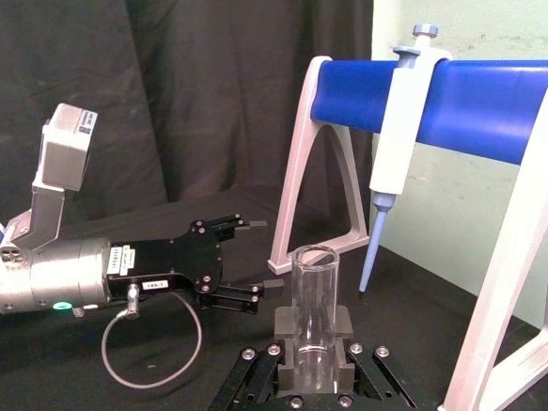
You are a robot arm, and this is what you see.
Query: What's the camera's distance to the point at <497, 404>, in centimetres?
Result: 30.4 cm.
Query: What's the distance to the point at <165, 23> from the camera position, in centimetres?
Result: 66.0 cm.
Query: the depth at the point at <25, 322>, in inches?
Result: 17.4 in.
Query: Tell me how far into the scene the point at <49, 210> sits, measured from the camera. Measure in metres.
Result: 0.256 m.
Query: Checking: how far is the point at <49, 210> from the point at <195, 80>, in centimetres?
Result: 52.3 cm.
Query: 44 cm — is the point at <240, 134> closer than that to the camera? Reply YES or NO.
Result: NO.
